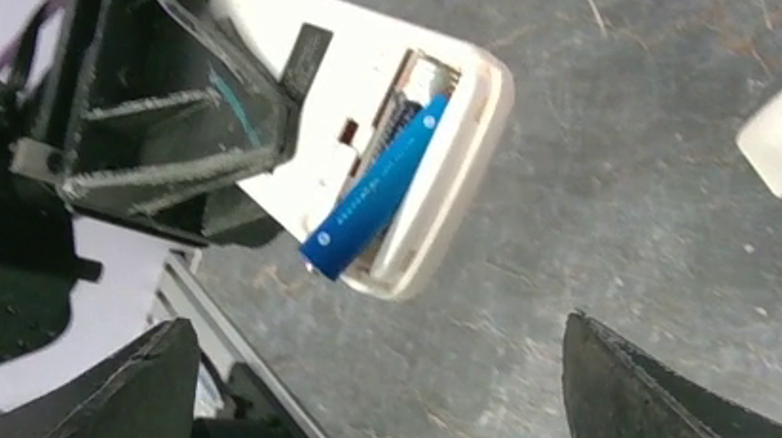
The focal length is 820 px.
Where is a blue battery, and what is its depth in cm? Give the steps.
Pixel: (363, 215)
Endpoints: (316, 267), (436, 130)
Size in the image = sqrt((436 - 316)**2 + (267 - 130)**2) = 182 px
Physical size ~ 3.6 cm
Depth = focal length * physical size / size in the image = 820 * 3.6 / 182 = 16.2 cm
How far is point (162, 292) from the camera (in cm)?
82.7
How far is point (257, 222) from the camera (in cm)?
24.3
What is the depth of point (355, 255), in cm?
16.5
